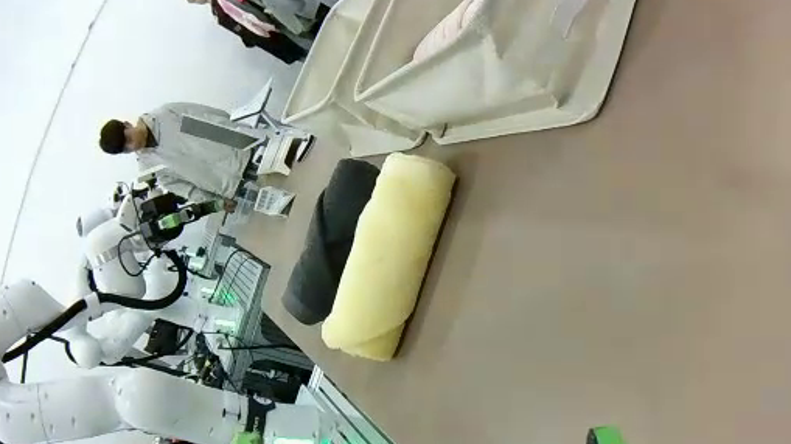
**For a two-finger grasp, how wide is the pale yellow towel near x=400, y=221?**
7.7 centimeters

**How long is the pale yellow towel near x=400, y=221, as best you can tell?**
20.5 centimeters

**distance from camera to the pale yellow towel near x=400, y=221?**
54.6 centimeters

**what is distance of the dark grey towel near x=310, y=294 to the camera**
70.2 centimeters

